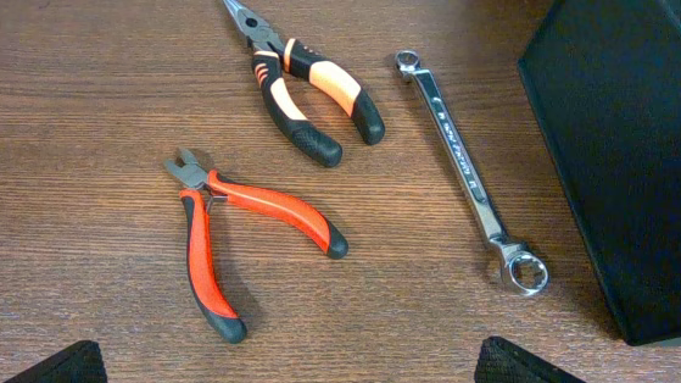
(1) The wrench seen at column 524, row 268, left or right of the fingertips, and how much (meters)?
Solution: About 0.114 m right, I think.
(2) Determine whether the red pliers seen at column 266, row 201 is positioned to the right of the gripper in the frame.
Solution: no
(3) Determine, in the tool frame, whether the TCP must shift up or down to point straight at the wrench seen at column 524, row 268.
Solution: The gripper should go down.
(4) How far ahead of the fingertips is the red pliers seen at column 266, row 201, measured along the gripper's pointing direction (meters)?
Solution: Still 0.113 m.
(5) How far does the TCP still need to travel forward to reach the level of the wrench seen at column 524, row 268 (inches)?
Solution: Looks like 3.7 in.
